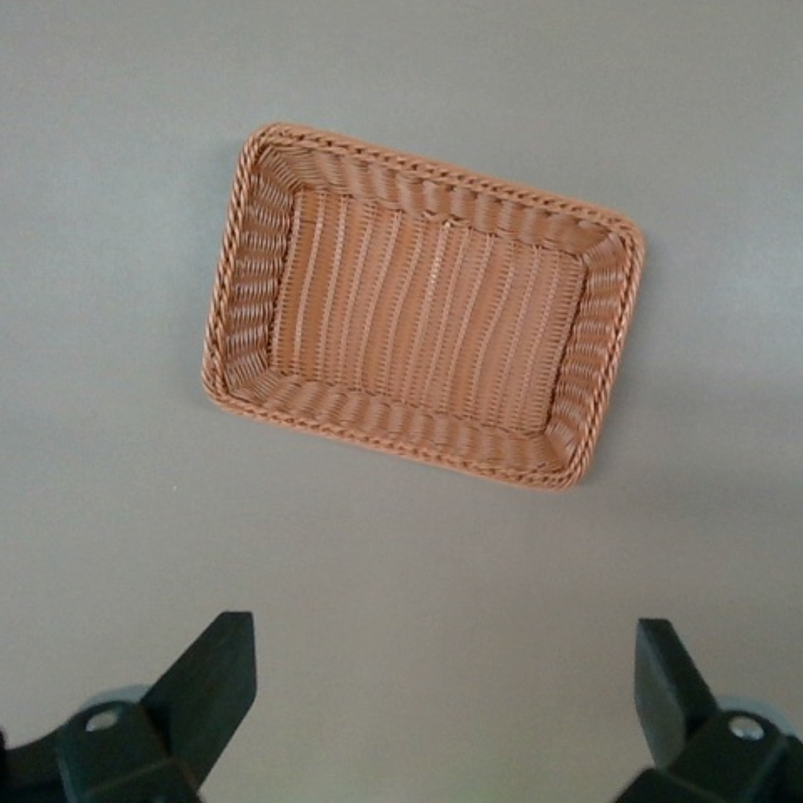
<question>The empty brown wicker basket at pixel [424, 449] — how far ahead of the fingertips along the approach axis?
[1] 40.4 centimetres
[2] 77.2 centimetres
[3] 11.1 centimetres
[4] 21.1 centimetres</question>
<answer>1</answer>
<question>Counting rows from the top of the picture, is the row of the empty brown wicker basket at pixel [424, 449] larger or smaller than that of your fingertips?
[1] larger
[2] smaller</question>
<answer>2</answer>
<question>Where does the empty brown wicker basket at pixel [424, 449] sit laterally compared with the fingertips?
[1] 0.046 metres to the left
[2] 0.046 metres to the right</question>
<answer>1</answer>
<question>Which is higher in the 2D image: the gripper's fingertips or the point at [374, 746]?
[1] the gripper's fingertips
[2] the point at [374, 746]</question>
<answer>1</answer>
